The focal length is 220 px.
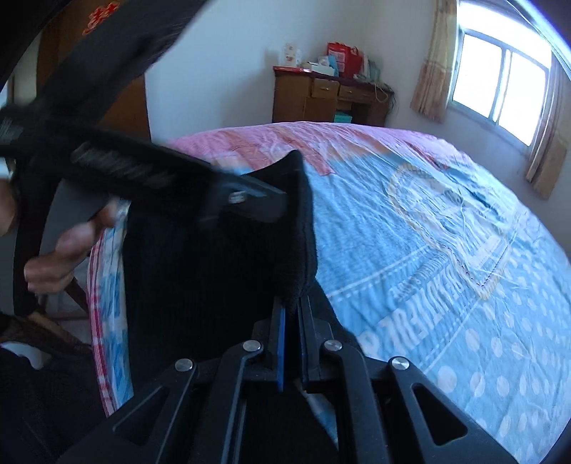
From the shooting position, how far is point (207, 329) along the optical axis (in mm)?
156

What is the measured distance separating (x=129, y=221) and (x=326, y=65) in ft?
7.47

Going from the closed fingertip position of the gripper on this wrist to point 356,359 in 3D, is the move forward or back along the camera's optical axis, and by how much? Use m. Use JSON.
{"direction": "back", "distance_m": 0.066}

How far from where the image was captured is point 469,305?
0.22 m

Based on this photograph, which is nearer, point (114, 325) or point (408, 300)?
point (114, 325)

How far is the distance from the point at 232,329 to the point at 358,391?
124mm

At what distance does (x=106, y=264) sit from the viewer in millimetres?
190

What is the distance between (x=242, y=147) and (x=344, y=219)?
0.27 m

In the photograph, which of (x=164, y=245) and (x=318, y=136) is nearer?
(x=164, y=245)

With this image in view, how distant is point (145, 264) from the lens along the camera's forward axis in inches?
7.59

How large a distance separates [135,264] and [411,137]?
1061 millimetres

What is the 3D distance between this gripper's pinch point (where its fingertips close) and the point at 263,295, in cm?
4.3

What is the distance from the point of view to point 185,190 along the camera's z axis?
75 millimetres

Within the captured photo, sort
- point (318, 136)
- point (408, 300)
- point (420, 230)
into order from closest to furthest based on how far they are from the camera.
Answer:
point (408, 300), point (420, 230), point (318, 136)

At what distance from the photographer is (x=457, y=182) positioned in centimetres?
54.1

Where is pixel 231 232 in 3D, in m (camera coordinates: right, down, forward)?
(-0.054, -0.013, 0.207)

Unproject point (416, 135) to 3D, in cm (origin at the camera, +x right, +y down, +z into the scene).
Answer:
(66.5, -56.7, 88.1)

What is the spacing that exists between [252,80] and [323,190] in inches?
80.40

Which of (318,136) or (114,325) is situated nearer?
(114,325)

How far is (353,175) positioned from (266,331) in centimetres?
40.9

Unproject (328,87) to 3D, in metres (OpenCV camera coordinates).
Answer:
(0.353, -1.356, 1.503)

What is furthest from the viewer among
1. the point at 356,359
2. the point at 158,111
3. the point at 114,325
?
the point at 158,111

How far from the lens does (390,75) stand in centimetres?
175.1

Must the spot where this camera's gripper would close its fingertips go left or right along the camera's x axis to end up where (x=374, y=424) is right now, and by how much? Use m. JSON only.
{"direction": "right", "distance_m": 0.020}

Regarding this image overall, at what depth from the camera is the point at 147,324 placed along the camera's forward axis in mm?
158

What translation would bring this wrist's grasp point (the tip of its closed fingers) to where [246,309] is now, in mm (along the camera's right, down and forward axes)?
(-32, 13, 33)

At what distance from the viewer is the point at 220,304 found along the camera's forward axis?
0.17m
